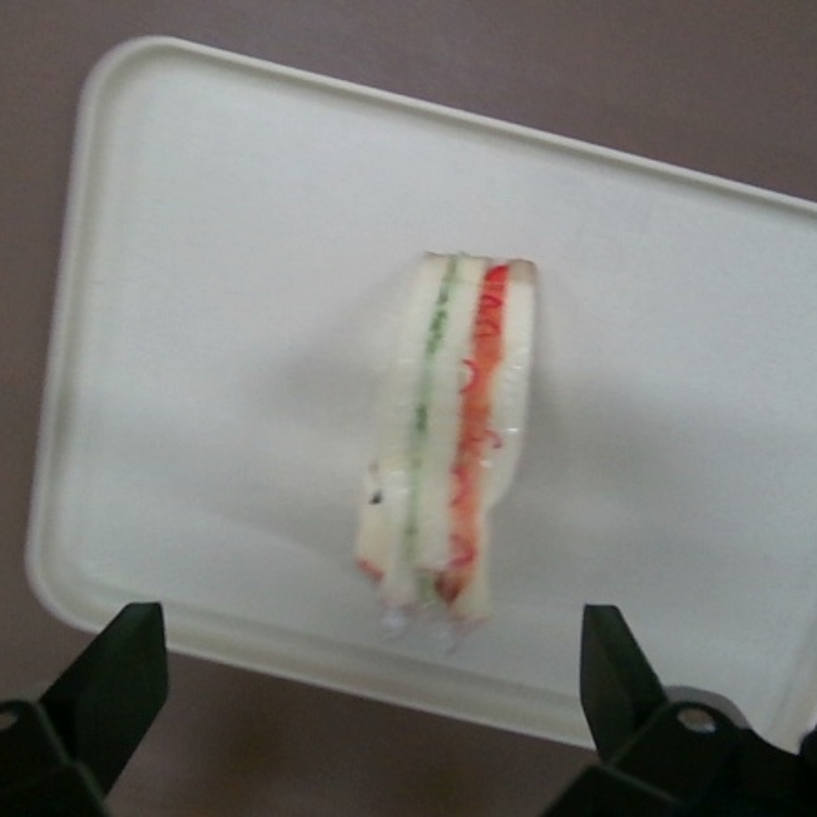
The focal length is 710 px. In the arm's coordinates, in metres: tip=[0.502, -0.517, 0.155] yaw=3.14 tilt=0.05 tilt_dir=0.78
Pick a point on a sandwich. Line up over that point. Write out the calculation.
Sandwich: at (455, 444)
Going straight down, the gripper lands at: (408, 464)
Gap right in the picture ≈ 0.018 m
Gap up in the picture ≈ 0.008 m
Picture right, in the arm's axes = (cos(yaw), sin(yaw)) = (cos(3.14), sin(3.14)) = (-1.000, 0.002)
Picture up, in the arm's axes = (-sin(yaw), cos(yaw)) = (-0.002, -1.000)
Move = gap right × picture right + gap up × picture up = 0.018 × (-1.000, 0.002) + 0.008 × (-0.002, -1.000) = (-0.018, -0.008) m
Goal = tip + move = (0.502, -0.517) + (-0.018, -0.008) = (0.484, -0.525) m
Length of the move = √((-0.018)² + (-0.008)²) = 0.01970 m
Lined up before the move (within 0.02 m)? 0.01970 < 0.02, so yes
